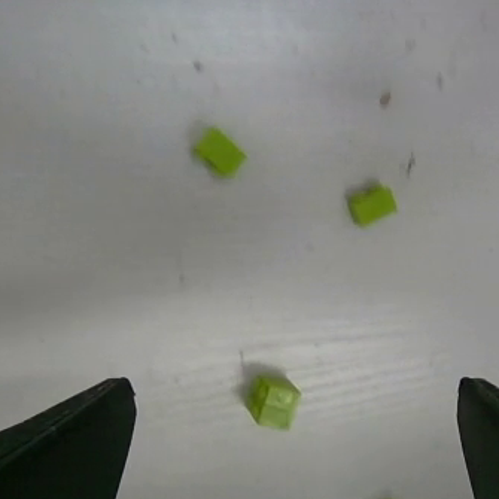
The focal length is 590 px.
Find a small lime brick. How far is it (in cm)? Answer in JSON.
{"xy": [218, 151], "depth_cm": 19.9}
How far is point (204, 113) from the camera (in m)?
0.200
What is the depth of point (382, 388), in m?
0.253
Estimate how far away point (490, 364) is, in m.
0.270
